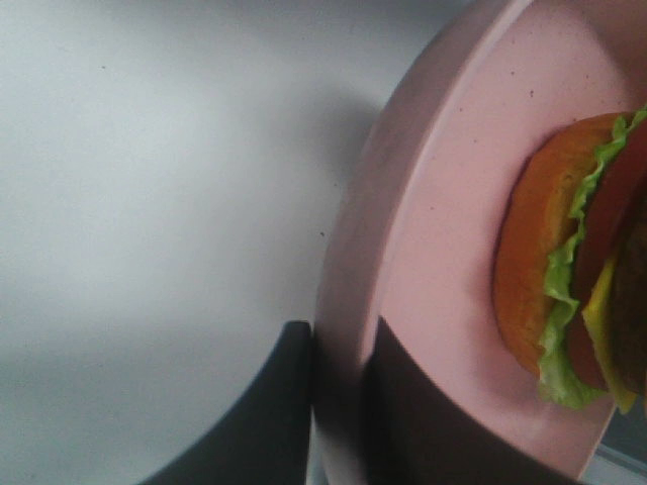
Looking through the camera, pixel [553, 258] is about 0.14 meters away.
Comparing how far pixel [335, 298] and pixel [179, 75] are from the camera, the nearer is pixel [335, 298].
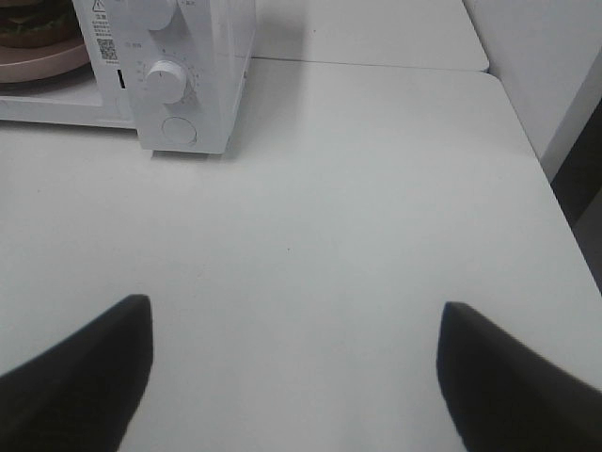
Looking through the camera, pixel [109, 183] is about 0.50 meters away.
Comparing how far pixel [334, 103] and pixel [293, 383] are from the camera, the nearer is pixel [293, 383].
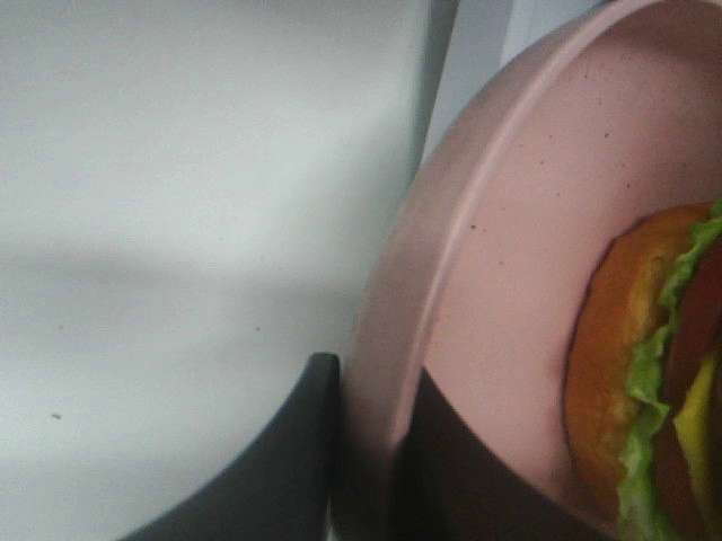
Looking through the camera, pixel [212, 390] is about 0.18 meters away.
Comparing how far pixel [370, 395] and pixel [106, 247] are from the camera, the nearer is pixel [370, 395].
